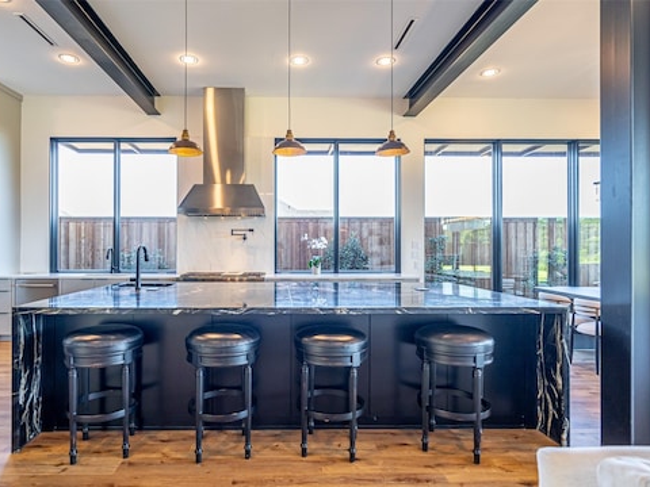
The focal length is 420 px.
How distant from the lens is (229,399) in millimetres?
2652

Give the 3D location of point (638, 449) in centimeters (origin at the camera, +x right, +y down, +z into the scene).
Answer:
(77, 52, 112)

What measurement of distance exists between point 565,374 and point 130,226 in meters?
4.93

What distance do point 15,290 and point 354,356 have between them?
4.32 meters

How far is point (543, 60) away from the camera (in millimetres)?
4462

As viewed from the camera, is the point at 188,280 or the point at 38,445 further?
the point at 188,280

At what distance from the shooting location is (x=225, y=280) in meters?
4.79

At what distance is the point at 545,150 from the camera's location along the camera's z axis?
5.82 metres

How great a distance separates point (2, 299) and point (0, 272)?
13.9 inches

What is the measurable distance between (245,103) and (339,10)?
85.1 inches

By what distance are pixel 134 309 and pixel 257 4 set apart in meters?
2.50

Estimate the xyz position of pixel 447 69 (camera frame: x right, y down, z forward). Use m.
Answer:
(1.16, -1.67, 4.15)

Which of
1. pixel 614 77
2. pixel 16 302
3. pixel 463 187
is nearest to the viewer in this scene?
pixel 614 77

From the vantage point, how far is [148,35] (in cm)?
361

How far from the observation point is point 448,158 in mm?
5762

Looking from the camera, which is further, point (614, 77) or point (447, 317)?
point (447, 317)

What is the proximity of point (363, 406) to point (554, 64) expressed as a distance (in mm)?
4067

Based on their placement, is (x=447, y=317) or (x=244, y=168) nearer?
(x=447, y=317)

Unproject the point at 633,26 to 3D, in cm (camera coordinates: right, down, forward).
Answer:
(132, -94, 194)

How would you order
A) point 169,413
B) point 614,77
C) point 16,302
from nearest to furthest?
1. point 614,77
2. point 169,413
3. point 16,302

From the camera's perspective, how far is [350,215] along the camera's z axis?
5655 mm

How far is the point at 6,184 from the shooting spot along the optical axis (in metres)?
4.75

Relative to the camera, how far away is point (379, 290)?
3.40m
